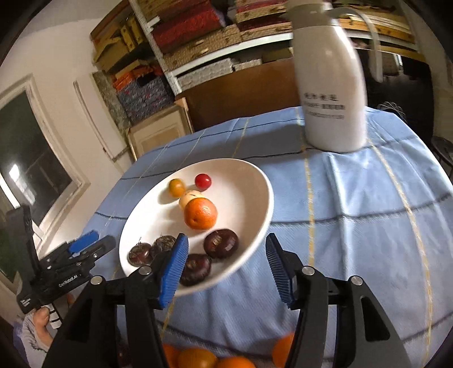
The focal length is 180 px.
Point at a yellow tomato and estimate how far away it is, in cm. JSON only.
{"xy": [177, 187], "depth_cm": 31.6}
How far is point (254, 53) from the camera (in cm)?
84.7
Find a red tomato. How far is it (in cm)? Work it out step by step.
Position in the image: (203, 181)
Endpoints: (197, 174), (208, 188)
Size in the image = √((208 - 197)² + (188 - 174)²) = 18 px
Actual size ≈ 3.1 cm
Depth = focal length × actual size / size in the image = 180 × 3.1 / 18 = 31.0 cm
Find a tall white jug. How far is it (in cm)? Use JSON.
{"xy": [331, 93], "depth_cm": 21.1}
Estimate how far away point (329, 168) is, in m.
0.251
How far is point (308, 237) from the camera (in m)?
0.189
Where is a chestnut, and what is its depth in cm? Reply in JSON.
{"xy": [195, 269], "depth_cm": 17.5}
